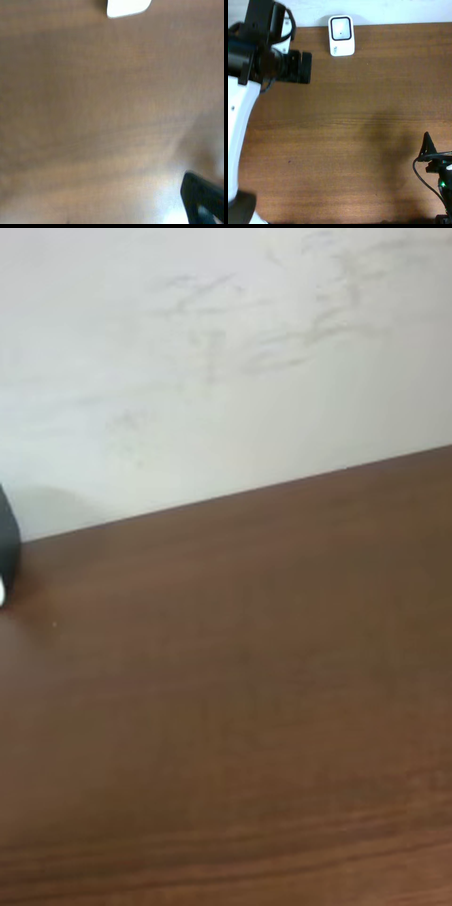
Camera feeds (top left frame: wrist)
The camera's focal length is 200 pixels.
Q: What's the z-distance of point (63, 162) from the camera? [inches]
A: About 15.4in.
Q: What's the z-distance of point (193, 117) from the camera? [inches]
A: About 17.3in.
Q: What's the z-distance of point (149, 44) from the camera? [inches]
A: About 17.0in.
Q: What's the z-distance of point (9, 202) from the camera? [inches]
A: About 14.6in.
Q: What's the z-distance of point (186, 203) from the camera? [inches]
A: About 3.8in.
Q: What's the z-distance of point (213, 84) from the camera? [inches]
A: About 17.7in.
